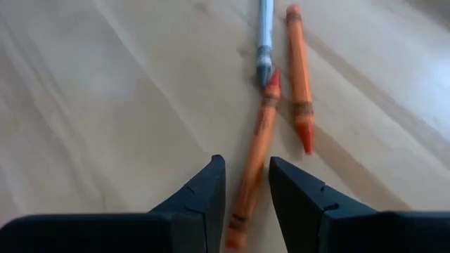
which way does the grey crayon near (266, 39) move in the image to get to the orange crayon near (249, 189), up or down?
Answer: down
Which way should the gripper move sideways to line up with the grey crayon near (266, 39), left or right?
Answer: right
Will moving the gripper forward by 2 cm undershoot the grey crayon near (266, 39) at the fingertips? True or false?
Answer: true
